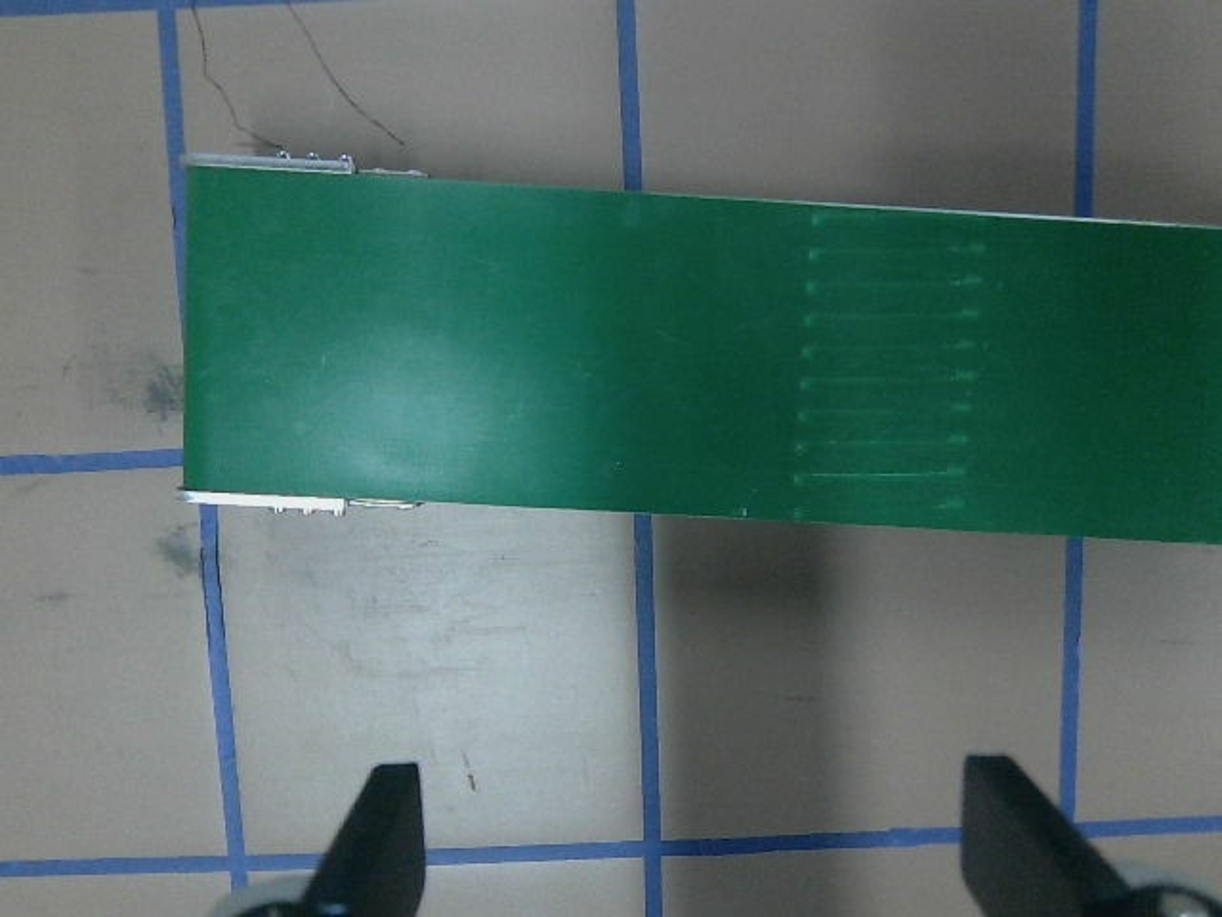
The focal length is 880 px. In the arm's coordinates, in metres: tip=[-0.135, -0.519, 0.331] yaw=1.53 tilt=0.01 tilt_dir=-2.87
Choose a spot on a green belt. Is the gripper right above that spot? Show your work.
Green belt: at (573, 342)
Going straight down, the gripper lands at: (640, 506)
Error right in the image: about -0.033 m
Error up in the image: about 0.088 m
Image right, in the arm's axes = (cos(yaw), sin(yaw)) = (cos(1.53), sin(1.53)) = (0.041, 0.999)
Image up, in the arm's axes = (-sin(yaw), cos(yaw)) = (-0.999, 0.041)
Move = error right * image right + error up * image up = -0.033 * (0.041, 0.999) + 0.088 * (-0.999, 0.041) = (-0.089, -0.029) m
New position = tip + move = (-0.135, -0.519) + (-0.089, -0.029) = (-0.224, -0.548) m
Length of the move = sqrt((-0.089)^2 + (-0.029)^2) = 0.094 m
Lined up (within 0.02 m)? 0.094 >= 0.02, so no
